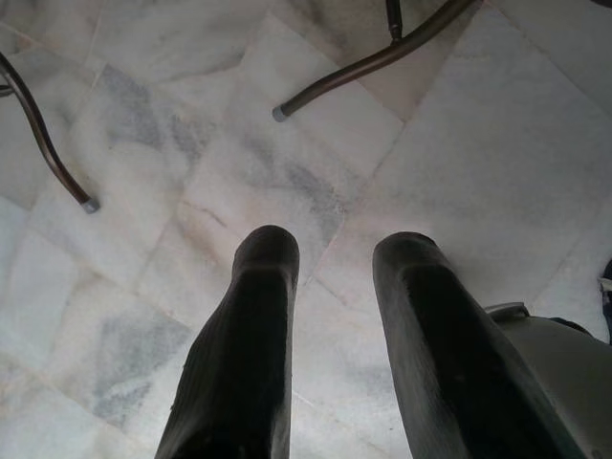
Point to a tiled floor.
Answer: (238, 173)
